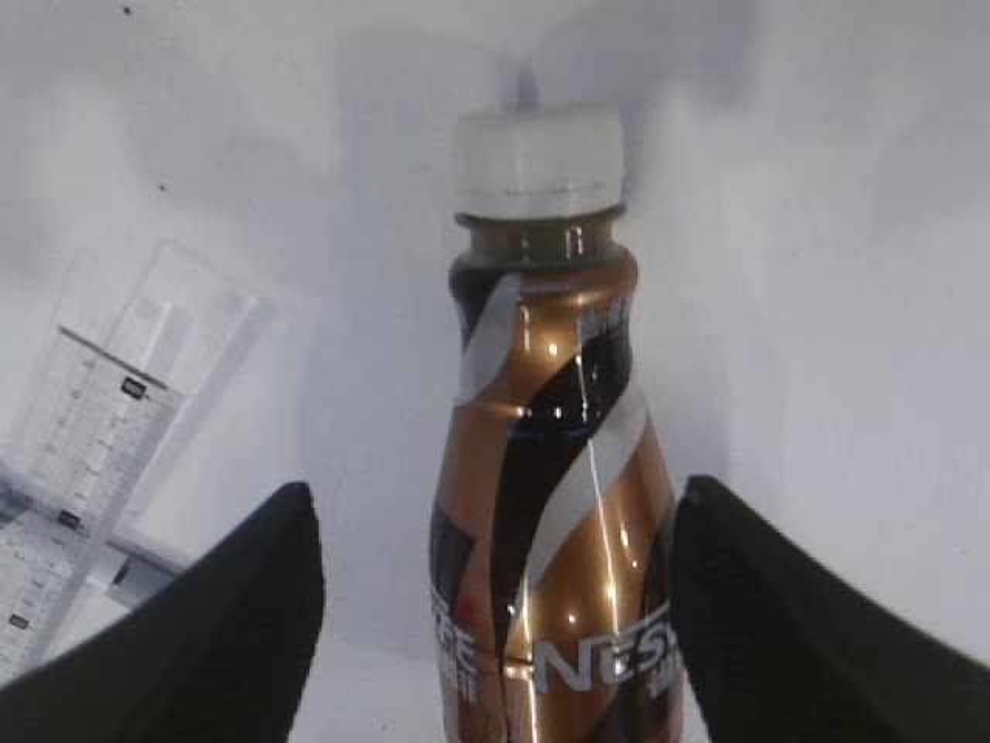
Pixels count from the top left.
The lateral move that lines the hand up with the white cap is 1 centimetre right.
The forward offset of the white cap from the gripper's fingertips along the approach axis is 3 centimetres.
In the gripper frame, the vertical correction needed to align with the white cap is 5 centimetres up.
